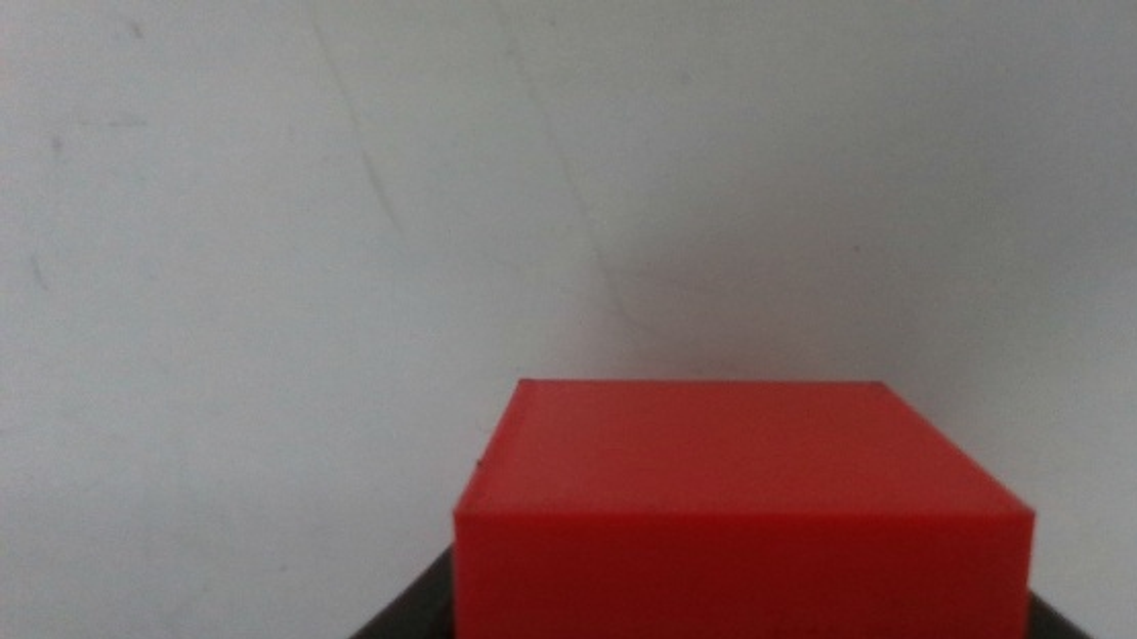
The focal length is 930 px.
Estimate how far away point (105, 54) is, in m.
0.127
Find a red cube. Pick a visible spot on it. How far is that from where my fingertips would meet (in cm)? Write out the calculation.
Where the fingertips would meet: at (707, 613), depth ≈ 11.9 cm
Red cube: at (744, 549), depth ≈ 8.6 cm
Ahead = object depth − fingertip depth = 8.6 − 11.9 = -3.3 cm
Right of the fingertips ≈ 0.2 cm
Down from the fingertips ≈ -1.5 cm
Total distance = √(ahead² + right² + down²) = √((-3.3)² + 0.2² + (-1.5)²) = 3.6 cm
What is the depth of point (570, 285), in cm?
13.7
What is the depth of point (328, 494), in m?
0.143
